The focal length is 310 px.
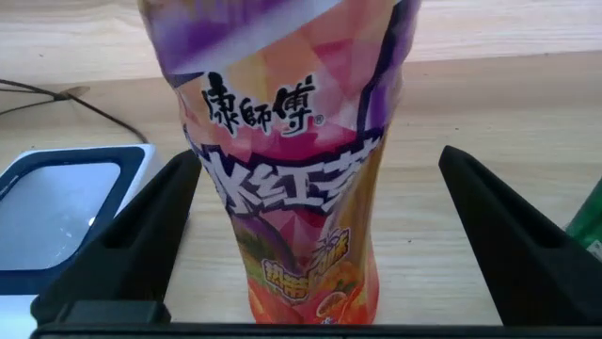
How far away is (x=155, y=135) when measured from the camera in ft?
1.069

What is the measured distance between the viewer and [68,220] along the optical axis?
150 millimetres

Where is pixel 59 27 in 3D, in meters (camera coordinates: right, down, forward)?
(-0.328, -0.197, 0.415)

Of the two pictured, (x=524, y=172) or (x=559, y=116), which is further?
(x=559, y=116)

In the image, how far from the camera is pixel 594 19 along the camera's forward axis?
0.329 m

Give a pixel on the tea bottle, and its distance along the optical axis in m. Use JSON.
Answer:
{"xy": [293, 188], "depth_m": 0.070}

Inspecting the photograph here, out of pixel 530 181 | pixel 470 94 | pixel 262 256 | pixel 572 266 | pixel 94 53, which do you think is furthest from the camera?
pixel 94 53

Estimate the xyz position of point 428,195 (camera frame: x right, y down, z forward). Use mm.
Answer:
(93, 18, 220)

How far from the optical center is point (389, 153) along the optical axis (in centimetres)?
25.7

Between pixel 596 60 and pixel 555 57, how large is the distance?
3.6cm

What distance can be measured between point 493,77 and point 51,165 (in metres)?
0.401

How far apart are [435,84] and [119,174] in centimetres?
31.1

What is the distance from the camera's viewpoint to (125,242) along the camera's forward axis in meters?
0.078

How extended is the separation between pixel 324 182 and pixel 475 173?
0.201ft

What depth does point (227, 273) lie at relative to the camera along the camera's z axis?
19.0 centimetres

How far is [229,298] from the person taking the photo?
0.582 feet

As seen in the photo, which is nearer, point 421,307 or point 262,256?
point 262,256

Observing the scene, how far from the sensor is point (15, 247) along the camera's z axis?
14.2cm
